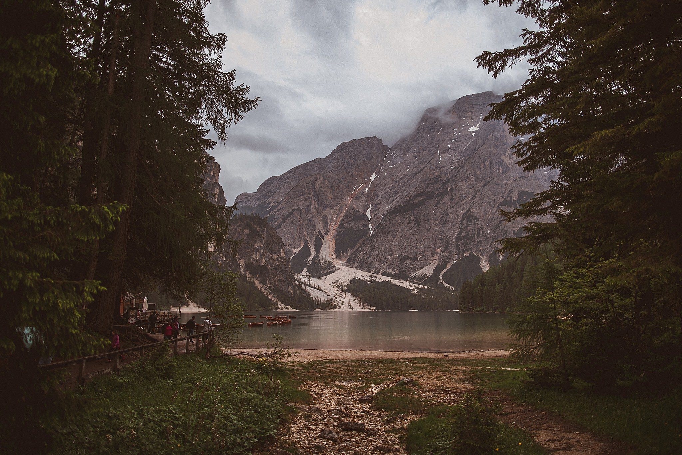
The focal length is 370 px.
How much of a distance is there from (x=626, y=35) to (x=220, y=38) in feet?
45.3

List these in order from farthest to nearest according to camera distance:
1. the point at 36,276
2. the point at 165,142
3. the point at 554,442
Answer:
the point at 165,142 > the point at 554,442 > the point at 36,276

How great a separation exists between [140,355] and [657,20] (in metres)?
16.2

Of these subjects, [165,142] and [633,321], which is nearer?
[633,321]

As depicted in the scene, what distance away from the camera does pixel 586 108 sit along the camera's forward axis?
8.21 m

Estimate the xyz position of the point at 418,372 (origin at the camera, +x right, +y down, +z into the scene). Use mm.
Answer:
(4508, 8463, 21641)

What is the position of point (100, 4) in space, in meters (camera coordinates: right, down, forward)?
(-8.32, -7.71, 12.84)

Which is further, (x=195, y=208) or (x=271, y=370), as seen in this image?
(x=271, y=370)

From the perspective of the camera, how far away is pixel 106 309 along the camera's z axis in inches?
481

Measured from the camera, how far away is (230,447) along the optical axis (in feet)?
27.8

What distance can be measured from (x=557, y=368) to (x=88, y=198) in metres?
16.3

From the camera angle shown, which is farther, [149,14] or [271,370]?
[271,370]

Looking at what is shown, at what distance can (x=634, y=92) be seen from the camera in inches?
297

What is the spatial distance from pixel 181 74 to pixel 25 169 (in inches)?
435

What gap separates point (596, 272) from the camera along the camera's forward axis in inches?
394

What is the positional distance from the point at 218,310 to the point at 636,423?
16280 millimetres

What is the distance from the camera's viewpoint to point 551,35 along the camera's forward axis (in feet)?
34.1

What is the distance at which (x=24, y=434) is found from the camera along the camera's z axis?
468cm

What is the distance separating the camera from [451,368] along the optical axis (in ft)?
76.2

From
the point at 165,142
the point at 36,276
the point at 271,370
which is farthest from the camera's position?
the point at 271,370

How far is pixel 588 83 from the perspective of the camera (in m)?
8.68

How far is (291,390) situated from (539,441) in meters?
9.44

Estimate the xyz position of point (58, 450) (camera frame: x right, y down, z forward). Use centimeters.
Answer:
(-448, 353, 589)
